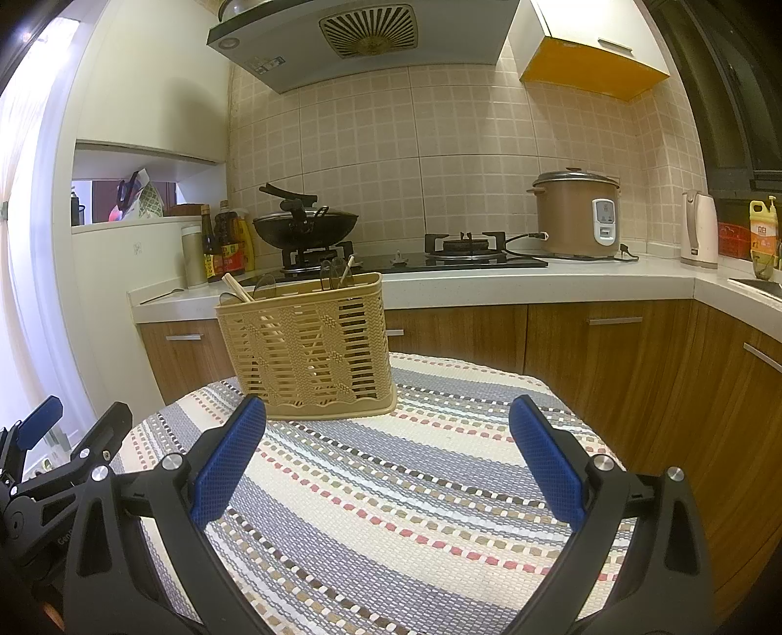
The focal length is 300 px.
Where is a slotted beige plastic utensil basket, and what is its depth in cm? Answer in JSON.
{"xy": [308, 349], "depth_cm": 30.2}
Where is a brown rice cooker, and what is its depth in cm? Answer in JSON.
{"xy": [576, 201], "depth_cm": 64.5}
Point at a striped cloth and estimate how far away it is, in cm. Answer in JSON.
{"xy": [408, 521], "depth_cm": 18.5}
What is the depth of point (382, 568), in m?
0.15
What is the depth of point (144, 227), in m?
0.67
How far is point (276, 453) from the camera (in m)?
0.27
